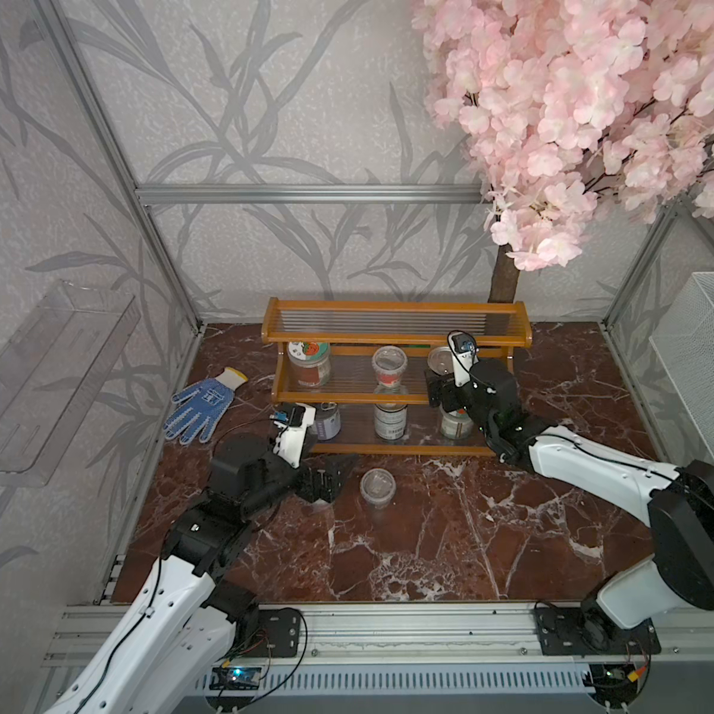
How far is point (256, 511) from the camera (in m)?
0.603
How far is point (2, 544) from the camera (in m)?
0.655
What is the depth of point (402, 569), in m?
0.822
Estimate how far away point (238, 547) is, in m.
0.548
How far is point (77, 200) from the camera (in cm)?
81.6
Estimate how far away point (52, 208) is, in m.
0.754
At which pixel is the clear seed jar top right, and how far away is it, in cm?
(378, 486), 86.5 cm
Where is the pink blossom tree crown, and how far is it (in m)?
(548, 146), 0.516 m
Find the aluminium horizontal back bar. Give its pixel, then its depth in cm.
(153, 194), 95.0 cm
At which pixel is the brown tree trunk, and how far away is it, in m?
(504, 281), 0.903 m
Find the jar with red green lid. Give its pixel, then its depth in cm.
(310, 360), 84.3 cm
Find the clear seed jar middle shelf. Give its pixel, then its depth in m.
(389, 362), 0.868 m
